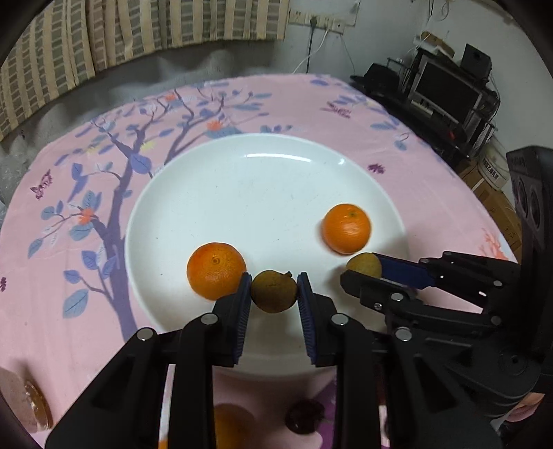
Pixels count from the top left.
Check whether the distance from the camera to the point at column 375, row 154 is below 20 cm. No
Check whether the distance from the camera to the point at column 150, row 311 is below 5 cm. No
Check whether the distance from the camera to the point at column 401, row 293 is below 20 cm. Yes
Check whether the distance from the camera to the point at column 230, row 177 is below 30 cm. Yes
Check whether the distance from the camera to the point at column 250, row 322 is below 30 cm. Yes
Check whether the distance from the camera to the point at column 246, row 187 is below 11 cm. No
